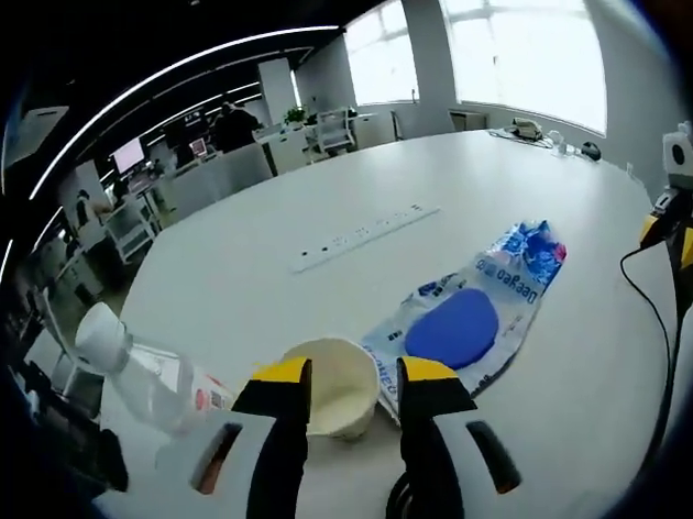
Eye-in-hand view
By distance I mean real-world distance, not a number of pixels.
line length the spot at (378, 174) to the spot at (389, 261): 38.0 cm.
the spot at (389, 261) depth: 32.1 cm.
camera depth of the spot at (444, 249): 31.9 cm.
